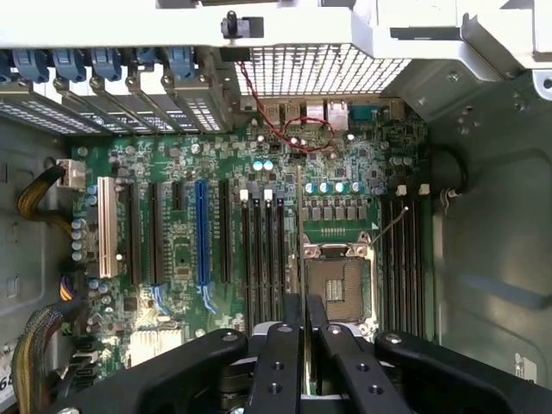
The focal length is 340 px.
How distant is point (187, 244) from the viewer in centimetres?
30.7

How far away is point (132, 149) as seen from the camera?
0.307 m

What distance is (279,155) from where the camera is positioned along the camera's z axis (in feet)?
1.014

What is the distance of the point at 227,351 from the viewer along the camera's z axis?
0.097m

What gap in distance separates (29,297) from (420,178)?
342 mm

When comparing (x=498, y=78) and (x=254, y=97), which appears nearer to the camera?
(x=498, y=78)

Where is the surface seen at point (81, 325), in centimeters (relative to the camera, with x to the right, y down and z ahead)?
(-16.8, 10.0, 29.2)

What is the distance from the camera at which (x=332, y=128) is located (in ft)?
0.920

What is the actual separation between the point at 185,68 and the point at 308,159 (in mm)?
150

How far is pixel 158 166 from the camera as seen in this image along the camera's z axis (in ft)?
1.008

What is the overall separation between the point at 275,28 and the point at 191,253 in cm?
20.9

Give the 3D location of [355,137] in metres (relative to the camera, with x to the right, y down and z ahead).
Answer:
(0.074, -0.067, 0.311)

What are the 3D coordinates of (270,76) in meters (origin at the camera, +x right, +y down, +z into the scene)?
(-0.003, -0.092, 0.232)

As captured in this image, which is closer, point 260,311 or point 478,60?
point 478,60

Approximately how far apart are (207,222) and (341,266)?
127 mm

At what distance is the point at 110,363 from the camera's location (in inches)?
11.93

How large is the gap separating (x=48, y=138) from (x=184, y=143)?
0.368 feet

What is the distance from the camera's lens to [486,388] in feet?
0.256

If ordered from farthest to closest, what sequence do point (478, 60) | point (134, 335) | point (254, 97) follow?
point (134, 335)
point (254, 97)
point (478, 60)

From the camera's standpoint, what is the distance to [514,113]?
7.91 inches

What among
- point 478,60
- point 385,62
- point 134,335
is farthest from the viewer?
point 134,335

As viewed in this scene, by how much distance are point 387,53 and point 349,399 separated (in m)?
0.164

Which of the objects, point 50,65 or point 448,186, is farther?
point 448,186
